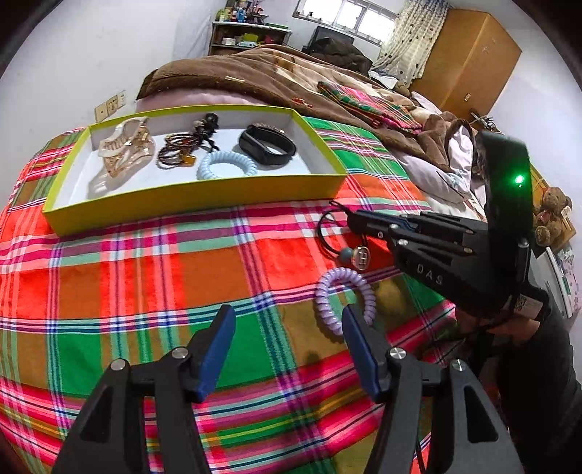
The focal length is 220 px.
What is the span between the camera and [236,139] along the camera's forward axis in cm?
24.7

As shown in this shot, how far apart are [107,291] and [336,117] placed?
0.517 metres

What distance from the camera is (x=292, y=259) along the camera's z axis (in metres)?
0.169

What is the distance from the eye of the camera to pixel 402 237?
0.150 m

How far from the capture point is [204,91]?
353 mm

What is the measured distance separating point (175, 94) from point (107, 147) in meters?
0.293

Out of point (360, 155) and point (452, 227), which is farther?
point (360, 155)

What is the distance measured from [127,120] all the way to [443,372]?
0.326 metres

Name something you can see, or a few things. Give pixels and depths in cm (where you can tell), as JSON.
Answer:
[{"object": "lilac coil tie", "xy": [344, 291]}, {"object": "amber clip", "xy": [125, 151], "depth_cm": 14.8}, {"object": "pale blue coil tie", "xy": [227, 165]}, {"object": "yellow-green tray", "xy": [196, 204], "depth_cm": 16.4}, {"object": "black band", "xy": [267, 144]}]

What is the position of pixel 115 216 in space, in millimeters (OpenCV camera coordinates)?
(-135, -18, 134)

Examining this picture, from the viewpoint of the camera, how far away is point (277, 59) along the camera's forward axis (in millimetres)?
633

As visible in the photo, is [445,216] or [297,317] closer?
[297,317]

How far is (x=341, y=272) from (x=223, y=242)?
0.303 ft

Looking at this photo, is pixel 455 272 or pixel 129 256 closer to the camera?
pixel 455 272

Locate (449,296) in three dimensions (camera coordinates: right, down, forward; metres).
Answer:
(0.095, 0.033, 0.106)

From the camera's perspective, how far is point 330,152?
227mm

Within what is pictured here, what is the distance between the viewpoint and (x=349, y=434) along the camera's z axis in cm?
9.8

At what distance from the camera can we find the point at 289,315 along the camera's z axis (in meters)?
0.142
